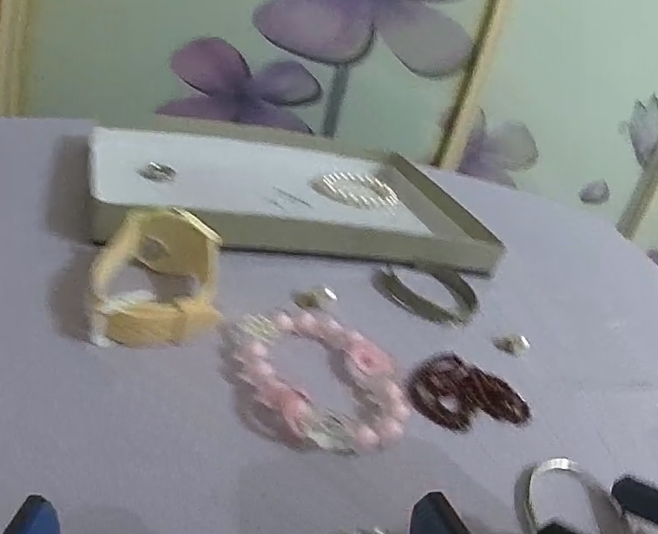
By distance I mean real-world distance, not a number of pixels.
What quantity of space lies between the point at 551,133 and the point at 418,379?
1.123 meters

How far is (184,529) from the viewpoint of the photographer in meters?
0.151

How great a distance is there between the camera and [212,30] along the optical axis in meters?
0.779

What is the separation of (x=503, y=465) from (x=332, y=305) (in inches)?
5.00

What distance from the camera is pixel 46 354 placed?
19.7cm

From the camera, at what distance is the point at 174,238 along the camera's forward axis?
261mm

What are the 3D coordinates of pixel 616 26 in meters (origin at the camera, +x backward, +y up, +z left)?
(-1.066, 0.609, -0.713)

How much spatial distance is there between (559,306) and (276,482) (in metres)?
0.320

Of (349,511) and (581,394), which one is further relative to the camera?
(581,394)

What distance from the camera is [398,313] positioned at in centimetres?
31.5

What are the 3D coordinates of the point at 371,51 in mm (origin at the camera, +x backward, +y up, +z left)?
(-897, 386, -85)

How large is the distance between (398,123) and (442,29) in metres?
0.207

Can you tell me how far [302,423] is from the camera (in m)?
0.201

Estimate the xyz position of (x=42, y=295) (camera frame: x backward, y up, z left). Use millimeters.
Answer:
(-228, -10, 135)

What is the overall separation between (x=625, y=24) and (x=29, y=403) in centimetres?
141.6

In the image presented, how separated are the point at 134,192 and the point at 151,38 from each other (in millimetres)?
523

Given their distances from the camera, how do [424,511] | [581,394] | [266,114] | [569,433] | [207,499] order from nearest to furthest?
[424,511] < [207,499] < [569,433] < [581,394] < [266,114]

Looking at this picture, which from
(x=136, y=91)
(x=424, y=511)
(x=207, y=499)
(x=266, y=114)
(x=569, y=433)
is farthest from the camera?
(x=266, y=114)

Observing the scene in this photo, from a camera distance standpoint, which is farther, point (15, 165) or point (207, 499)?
point (15, 165)

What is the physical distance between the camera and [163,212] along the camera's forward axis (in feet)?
0.829

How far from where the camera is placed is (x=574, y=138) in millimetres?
1223

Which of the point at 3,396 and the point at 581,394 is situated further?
the point at 581,394

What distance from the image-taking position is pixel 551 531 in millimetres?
179
